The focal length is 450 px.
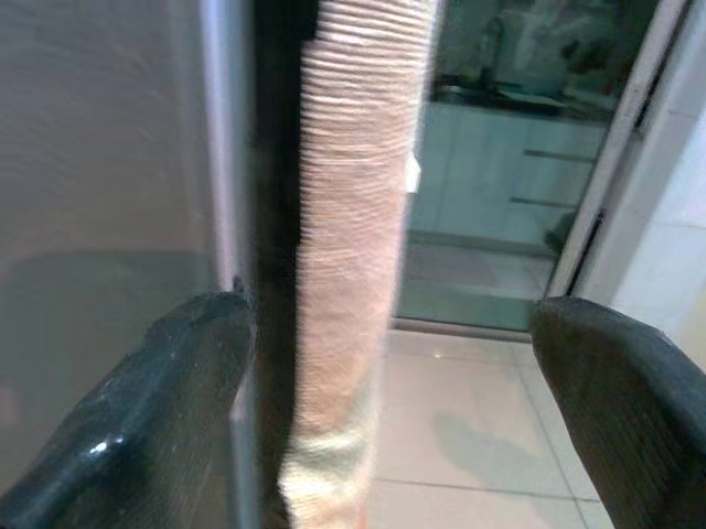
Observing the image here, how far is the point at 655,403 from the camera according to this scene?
2.43 inches

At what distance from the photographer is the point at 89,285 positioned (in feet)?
0.34

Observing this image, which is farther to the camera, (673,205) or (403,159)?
(673,205)

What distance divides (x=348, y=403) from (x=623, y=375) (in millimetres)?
79

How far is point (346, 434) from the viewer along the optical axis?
0.14 metres

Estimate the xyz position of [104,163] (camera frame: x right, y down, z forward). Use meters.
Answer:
(-0.052, -0.021, 0.093)

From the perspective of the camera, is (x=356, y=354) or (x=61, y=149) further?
(x=356, y=354)

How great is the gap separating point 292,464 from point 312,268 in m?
0.07

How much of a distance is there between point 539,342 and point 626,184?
1.32 m

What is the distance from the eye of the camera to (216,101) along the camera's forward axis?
82mm

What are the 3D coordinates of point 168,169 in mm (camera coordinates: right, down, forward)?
(-38, -20, 93)

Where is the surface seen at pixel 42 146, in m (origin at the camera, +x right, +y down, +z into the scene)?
(-0.064, -0.025, 0.092)

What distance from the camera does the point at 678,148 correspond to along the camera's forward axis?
1.05m

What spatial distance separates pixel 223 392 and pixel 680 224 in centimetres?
133.8

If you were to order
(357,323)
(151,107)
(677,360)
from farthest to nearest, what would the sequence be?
(357,323)
(151,107)
(677,360)

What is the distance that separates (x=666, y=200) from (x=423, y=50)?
125.4 cm

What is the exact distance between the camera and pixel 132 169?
93mm

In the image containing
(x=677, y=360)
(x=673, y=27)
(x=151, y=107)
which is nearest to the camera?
(x=677, y=360)

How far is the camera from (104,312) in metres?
0.11

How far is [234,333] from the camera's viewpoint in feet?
0.28

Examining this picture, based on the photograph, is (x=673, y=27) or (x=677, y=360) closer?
(x=677, y=360)

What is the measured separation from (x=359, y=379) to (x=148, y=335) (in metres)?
0.07

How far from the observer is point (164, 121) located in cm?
8.9
